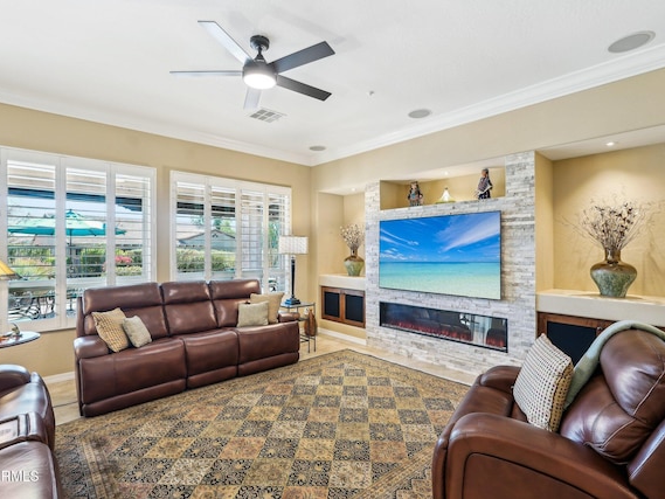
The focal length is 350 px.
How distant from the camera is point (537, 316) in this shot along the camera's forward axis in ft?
12.2

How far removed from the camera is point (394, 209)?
16.5 ft

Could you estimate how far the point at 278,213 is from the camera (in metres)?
5.95

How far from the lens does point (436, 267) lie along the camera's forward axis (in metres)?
4.50

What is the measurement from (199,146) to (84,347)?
305 cm

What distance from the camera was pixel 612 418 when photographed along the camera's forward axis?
4.63ft

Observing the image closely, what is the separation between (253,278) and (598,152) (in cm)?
457

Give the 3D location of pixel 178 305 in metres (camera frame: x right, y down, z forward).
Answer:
(-1.84, 0.67, 4.17)

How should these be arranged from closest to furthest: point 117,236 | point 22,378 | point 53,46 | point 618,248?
1. point 22,378
2. point 53,46
3. point 618,248
4. point 117,236

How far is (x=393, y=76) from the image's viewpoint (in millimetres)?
3337

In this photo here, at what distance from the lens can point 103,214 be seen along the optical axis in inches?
166

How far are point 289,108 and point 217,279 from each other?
264 cm

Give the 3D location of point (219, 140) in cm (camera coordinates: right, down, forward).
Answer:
(-167, -160, 516)

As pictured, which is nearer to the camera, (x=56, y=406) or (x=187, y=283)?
(x=56, y=406)

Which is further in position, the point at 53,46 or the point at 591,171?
the point at 591,171

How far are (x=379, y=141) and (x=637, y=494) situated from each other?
4.62m

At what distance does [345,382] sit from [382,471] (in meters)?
1.53

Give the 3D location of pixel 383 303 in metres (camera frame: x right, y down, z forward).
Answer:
(0.75, 0.79, 5.19)

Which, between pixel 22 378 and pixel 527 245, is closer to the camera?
pixel 22 378

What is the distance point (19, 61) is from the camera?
120 inches

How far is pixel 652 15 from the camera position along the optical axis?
2480 mm

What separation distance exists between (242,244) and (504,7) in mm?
4270

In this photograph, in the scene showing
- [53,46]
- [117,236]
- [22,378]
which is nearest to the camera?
[22,378]
